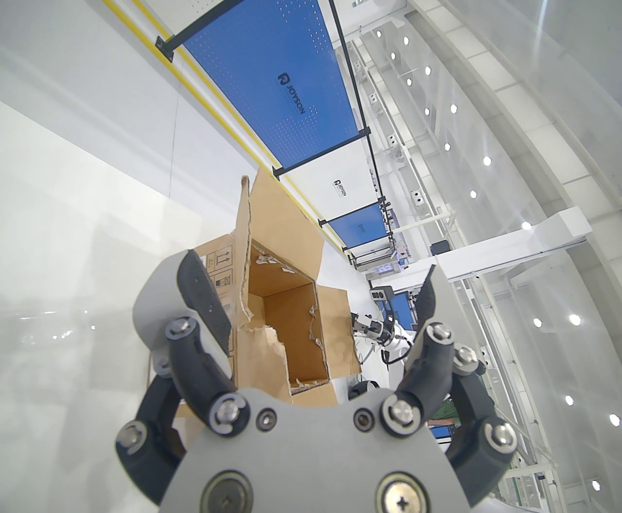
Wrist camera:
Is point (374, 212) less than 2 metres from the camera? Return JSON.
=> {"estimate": false}
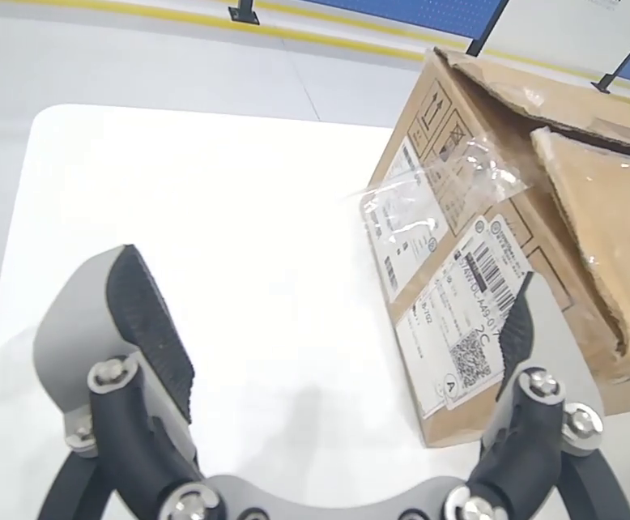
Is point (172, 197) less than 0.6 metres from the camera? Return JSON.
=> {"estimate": true}
